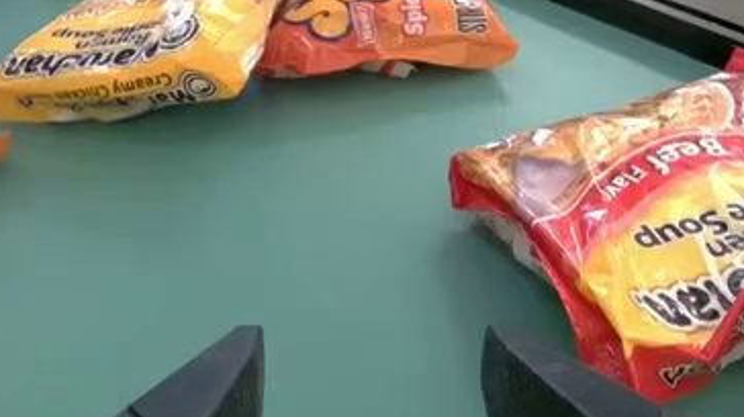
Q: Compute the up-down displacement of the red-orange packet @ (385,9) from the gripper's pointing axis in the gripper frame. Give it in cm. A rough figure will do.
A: 5 centimeters up
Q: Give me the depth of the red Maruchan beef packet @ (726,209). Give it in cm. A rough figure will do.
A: 20 centimeters
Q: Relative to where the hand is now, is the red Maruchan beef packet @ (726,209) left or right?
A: right
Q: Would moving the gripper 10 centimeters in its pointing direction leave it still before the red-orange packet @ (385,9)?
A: yes
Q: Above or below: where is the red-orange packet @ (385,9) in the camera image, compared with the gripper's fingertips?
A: above
